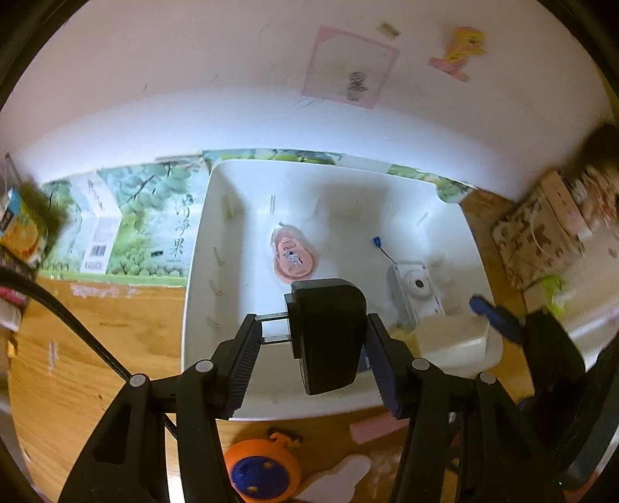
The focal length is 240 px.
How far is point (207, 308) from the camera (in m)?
0.201
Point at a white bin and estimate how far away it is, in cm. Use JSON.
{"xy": [194, 294], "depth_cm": 17.0}
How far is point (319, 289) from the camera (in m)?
0.103
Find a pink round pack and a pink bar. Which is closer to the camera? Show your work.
Pink round pack: at (294, 259), depth ≈ 26.7 cm
Pink bar: at (375, 430), depth ≈ 19.2 cm
Depths: 19.2 < 26.7
Closer to the camera: pink bar
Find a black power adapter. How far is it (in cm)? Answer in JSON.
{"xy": [329, 333], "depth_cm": 10.1}
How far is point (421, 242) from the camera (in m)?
0.337
